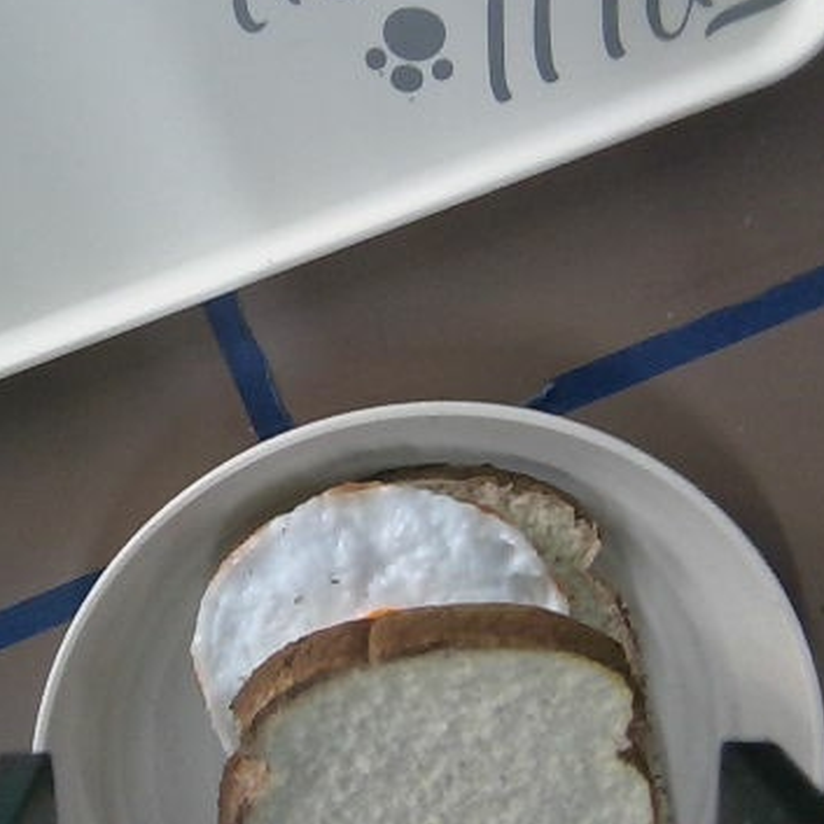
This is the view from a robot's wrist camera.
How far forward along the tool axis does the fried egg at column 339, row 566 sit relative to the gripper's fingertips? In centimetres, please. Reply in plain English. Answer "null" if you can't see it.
Something like 10 centimetres.
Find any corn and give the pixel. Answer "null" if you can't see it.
null
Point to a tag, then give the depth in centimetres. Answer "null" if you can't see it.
null
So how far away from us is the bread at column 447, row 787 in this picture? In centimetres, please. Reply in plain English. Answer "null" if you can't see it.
The bread at column 447, row 787 sits about 25 centimetres away.
